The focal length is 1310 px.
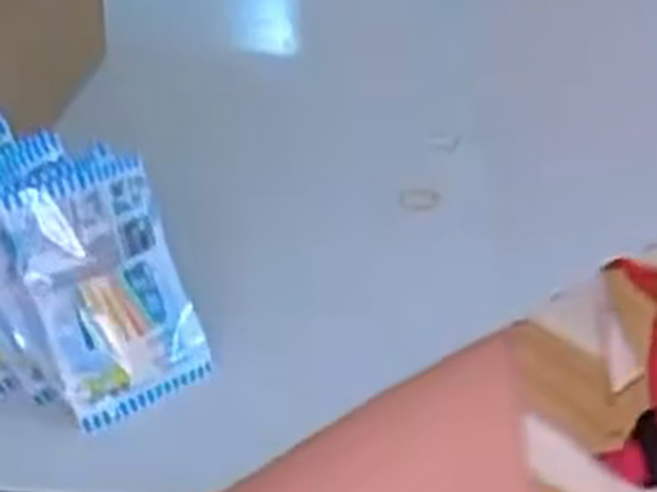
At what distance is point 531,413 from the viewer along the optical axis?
35.5 cm

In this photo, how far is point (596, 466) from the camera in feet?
1.135

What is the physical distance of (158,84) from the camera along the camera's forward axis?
1.325 metres

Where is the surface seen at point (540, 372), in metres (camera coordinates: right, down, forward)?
(0.058, 0.035, 0.356)

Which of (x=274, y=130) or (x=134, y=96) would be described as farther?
(x=274, y=130)

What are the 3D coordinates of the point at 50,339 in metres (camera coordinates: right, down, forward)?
(-0.117, 0.040, 0.571)

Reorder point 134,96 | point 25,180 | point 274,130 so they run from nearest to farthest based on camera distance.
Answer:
point 25,180, point 134,96, point 274,130

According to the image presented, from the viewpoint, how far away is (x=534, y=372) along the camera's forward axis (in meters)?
0.356

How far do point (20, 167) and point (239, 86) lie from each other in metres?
0.848

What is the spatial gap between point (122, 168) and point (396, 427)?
0.818 ft

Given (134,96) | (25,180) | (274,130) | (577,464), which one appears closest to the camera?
(577,464)

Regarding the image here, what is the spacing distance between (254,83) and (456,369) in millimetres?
1071

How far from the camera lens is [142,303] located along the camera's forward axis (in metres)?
0.582

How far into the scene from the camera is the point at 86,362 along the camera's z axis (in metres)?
0.570

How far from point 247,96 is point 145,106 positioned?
0.411 ft

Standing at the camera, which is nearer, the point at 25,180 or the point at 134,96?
the point at 25,180

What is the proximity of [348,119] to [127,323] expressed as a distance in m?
1.038

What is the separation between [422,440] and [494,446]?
2.0 centimetres

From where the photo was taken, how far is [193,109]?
1.417 metres

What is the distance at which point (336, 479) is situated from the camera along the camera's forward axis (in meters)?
0.357

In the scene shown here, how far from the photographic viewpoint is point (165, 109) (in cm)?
138.6

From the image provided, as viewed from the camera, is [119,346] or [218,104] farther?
[218,104]

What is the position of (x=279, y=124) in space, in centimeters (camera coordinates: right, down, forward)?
(-5.6, -14.0, 152.8)
